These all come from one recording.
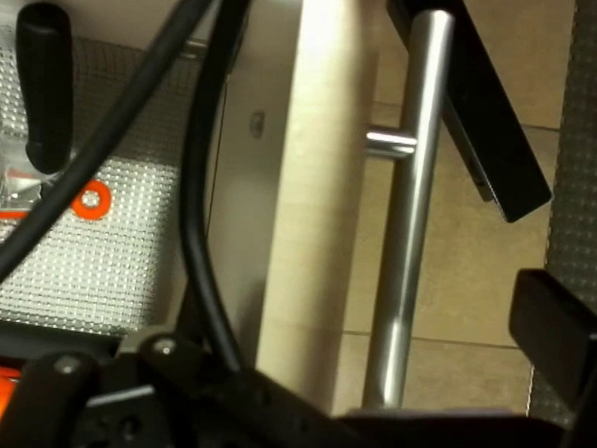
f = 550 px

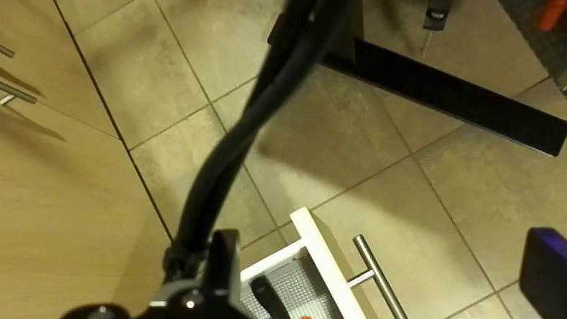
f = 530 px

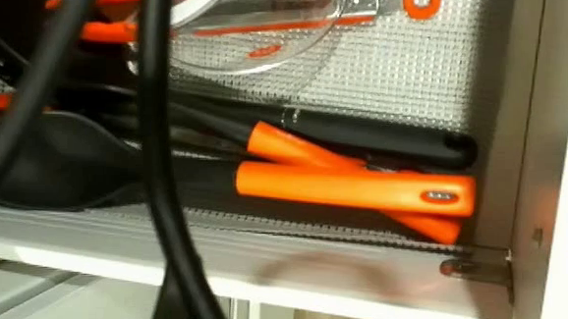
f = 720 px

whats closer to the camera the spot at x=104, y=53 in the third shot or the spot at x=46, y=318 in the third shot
The spot at x=46, y=318 in the third shot
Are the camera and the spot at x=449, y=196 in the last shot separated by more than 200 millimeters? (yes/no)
Yes
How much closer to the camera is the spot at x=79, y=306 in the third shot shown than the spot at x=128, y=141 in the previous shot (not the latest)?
953 millimeters
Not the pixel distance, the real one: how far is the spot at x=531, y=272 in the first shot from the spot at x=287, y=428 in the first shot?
Approximately 101 millimeters
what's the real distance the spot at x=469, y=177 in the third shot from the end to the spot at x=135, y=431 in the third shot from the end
Approximately 847 millimeters
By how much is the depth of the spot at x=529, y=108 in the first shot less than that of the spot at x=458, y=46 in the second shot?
331 millimeters
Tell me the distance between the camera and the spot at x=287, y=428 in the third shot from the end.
Approximately 84 millimeters
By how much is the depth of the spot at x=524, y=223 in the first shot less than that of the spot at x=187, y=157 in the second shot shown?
453 millimeters
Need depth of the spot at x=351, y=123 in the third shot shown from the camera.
Approximately 481 millimeters
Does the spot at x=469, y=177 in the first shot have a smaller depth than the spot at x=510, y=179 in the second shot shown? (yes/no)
Yes
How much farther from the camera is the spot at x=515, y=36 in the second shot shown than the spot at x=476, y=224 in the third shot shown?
783 millimeters
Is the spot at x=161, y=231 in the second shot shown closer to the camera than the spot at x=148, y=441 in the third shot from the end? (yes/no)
No
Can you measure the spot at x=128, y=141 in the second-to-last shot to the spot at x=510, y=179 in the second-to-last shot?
Approximately 943 millimeters
